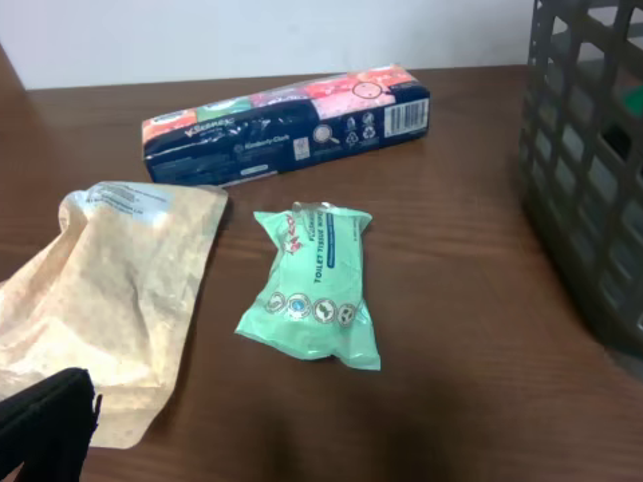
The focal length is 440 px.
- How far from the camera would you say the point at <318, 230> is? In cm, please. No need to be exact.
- About 28 centimetres.
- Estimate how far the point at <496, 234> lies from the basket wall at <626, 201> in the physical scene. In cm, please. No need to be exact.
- I get 13 centimetres.
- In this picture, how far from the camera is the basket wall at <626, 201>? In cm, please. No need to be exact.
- About 20 centimetres from the camera.
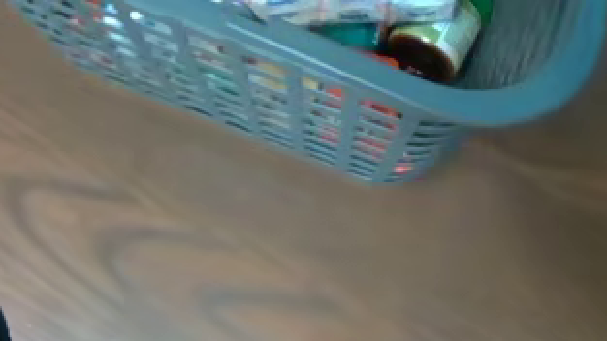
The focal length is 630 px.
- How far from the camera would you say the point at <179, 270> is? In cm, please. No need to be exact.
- About 55 centimetres.
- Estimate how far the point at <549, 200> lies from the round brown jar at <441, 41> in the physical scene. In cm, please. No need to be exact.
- I get 18 centimetres.
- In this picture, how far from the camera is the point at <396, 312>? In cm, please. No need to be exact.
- About 53 centimetres from the camera.
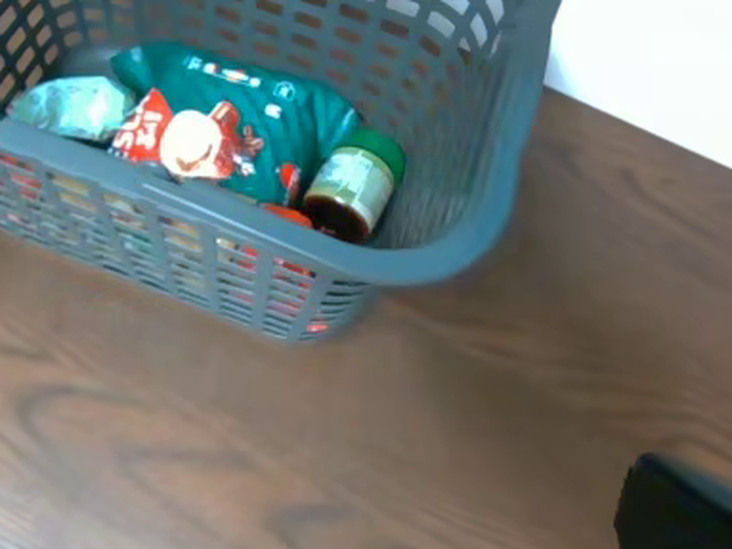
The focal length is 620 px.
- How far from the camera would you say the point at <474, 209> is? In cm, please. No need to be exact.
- About 33 centimetres.
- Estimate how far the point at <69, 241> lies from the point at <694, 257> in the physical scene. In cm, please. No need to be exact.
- I get 62 centimetres.
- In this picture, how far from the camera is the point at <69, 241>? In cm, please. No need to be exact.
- About 48 centimetres from the camera.
